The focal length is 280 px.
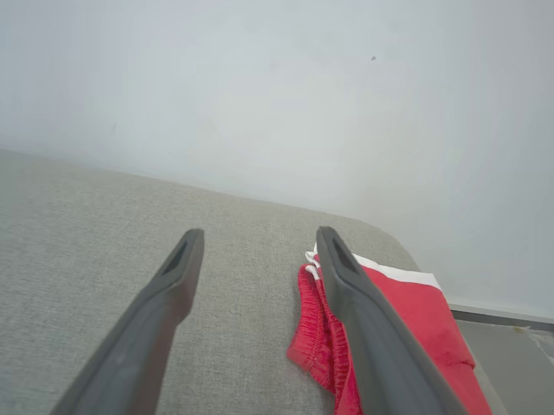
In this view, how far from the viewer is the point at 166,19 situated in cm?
40.6

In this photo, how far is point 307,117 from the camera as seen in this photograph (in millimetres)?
479

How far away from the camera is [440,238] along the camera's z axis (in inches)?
24.16

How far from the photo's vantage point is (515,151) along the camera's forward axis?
1.667 feet

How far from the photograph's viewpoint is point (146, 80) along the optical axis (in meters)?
0.443

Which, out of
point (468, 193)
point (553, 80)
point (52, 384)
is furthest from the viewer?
point (468, 193)

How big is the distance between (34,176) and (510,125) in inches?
27.52

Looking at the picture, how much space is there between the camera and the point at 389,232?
23.69 inches

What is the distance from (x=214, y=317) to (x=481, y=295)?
2.552 ft

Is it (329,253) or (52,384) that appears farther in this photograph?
(52,384)

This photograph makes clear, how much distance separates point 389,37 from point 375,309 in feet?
1.532

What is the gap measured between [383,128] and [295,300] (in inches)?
14.50

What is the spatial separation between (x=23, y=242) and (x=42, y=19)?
1.230 ft

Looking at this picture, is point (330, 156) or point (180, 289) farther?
point (330, 156)

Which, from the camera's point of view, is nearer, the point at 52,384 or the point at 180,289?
the point at 180,289

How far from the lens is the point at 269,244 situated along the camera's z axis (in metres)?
0.301

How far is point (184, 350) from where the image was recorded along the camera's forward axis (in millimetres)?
180

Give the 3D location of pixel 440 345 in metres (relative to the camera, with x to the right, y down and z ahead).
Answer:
(0.129, 0.109, 0.213)

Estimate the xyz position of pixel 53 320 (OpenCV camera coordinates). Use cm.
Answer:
(-14.6, 7.4, 17.1)

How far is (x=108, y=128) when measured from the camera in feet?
1.565

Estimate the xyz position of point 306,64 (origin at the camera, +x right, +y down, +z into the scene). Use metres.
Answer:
(0.045, -0.216, 0.441)

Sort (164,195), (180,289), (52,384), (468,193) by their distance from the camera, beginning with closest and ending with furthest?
1. (180,289)
2. (52,384)
3. (164,195)
4. (468,193)

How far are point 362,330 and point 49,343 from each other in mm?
193
